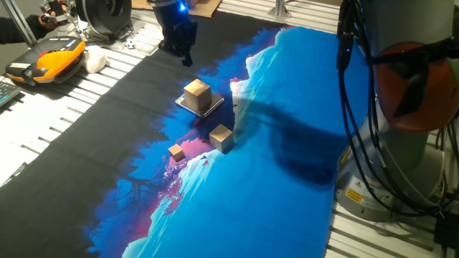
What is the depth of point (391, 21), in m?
0.47
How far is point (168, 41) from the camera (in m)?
0.76
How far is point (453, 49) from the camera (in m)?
0.46
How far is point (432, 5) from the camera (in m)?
0.44
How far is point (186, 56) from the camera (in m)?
0.81
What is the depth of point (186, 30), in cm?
77.6
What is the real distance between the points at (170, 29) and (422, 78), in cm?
51.5
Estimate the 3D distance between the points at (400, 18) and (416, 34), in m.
0.03
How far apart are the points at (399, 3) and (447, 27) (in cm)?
7.4
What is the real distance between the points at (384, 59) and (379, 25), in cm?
5.1
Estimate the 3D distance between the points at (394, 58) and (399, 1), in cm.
7.9
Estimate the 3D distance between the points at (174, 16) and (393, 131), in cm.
49.4
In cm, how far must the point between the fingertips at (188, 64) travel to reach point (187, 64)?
1.5
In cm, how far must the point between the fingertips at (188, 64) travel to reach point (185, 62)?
2.2
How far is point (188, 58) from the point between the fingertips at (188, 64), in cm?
2.4
